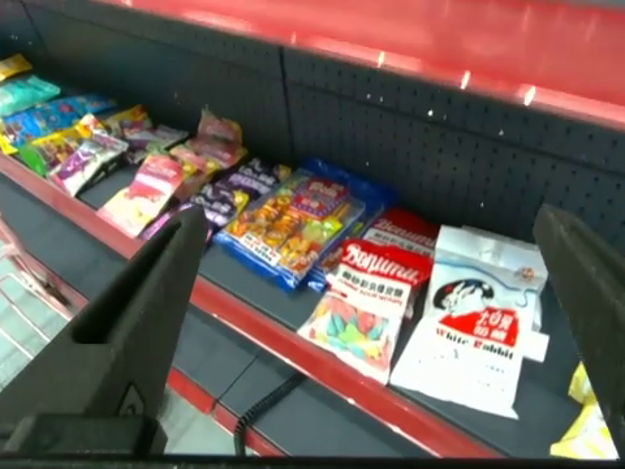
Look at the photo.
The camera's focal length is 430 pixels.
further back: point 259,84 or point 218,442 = Point 218,442
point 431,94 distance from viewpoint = 57 cm
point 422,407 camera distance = 47 cm
